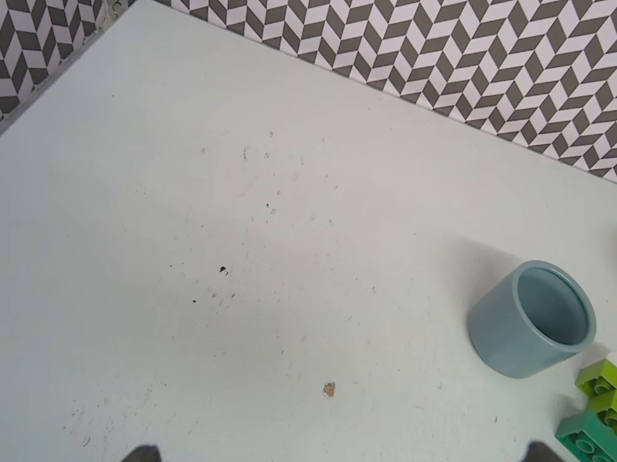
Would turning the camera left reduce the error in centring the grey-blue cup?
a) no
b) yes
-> a
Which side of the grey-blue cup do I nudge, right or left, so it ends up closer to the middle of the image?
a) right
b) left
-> a
